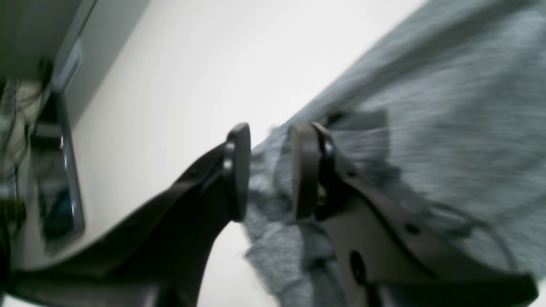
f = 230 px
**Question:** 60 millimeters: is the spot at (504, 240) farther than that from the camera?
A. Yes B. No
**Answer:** A.

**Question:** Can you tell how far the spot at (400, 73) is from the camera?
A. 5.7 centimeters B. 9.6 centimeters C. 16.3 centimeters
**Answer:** C.

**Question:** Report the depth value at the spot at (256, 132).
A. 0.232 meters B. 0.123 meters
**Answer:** A.

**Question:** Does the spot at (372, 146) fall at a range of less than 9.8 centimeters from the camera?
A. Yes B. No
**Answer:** B.

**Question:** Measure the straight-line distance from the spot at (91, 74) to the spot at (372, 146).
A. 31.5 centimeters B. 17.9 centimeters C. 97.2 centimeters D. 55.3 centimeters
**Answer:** D.

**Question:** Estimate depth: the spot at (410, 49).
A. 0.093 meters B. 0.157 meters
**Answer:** B.

